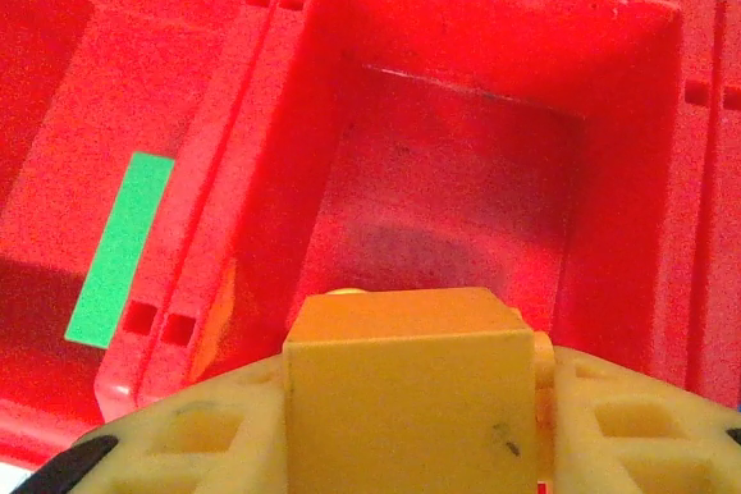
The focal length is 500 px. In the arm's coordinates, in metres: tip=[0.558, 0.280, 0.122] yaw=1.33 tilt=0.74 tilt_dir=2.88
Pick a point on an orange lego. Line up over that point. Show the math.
Orange lego: at (407, 385)
Where the gripper would land: (419, 376)
Gap right in the picture ≈ -0.002 m
Gap up in the picture ≈ 0.000 m
Picture right, in the arm's axes = (cos(yaw), sin(yaw)) = (cos(1.33), sin(1.33)) = (0.238, 0.971)
Picture up, in the arm's axes = (-sin(yaw), cos(yaw)) = (-0.971, 0.238)
Move = gap right × picture right + gap up × picture up = -0.002 × (0.238, 0.971) + 0.000 × (-0.971, 0.238) = (0.000, -0.002) m
Target = tip + move = (0.558, 0.280) + (0.000, -0.002) = (0.558, 0.278) m
Length of the move = √(0.000² + (-0.002)²) = 0.002 m
Lined up to begin with (within 0.02 m)? 0.002 < 0.02, so yes
